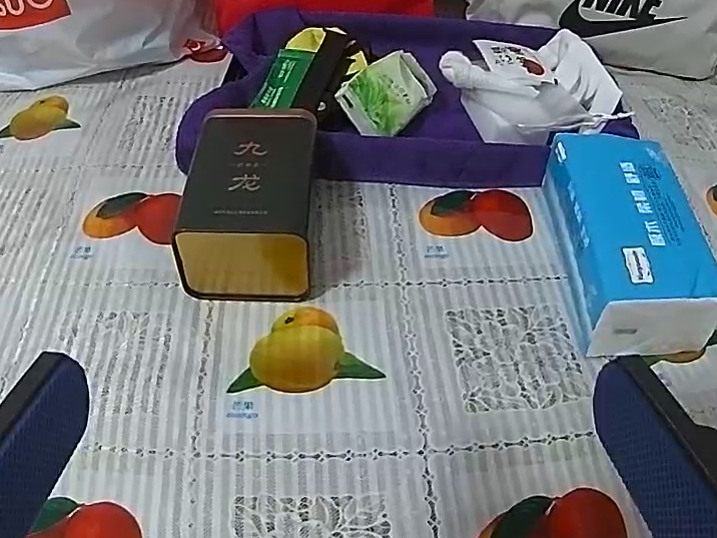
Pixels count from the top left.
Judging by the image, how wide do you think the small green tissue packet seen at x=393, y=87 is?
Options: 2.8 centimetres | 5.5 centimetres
5.5 centimetres
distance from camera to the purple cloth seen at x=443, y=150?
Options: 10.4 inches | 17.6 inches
17.6 inches
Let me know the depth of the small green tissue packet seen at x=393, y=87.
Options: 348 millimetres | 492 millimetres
492 millimetres
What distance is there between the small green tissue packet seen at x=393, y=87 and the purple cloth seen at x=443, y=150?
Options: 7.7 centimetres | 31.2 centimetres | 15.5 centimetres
7.7 centimetres
